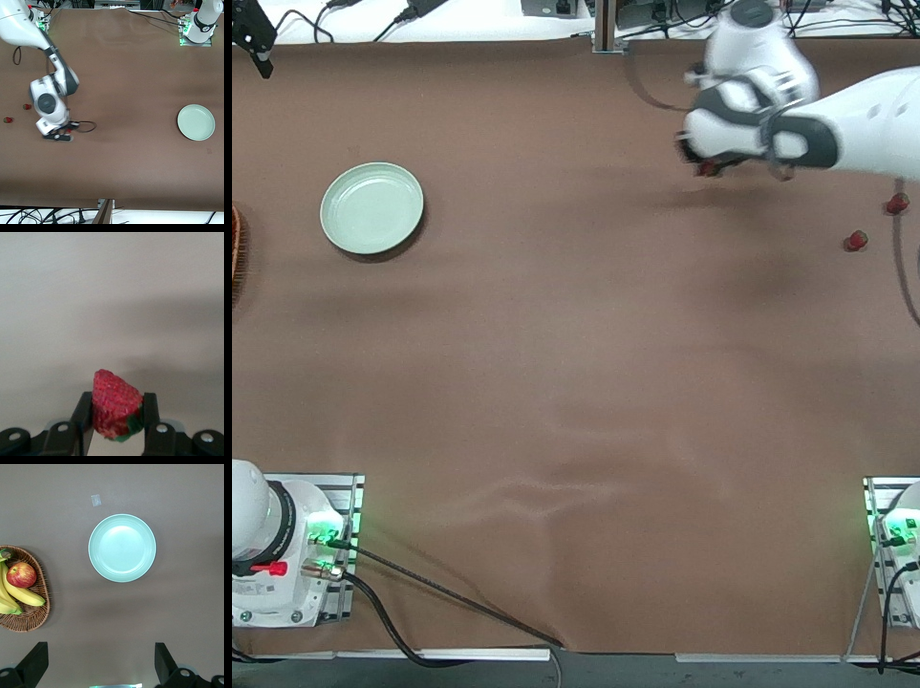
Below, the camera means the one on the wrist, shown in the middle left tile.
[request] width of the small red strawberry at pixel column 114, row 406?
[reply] around 2.7 centimeters
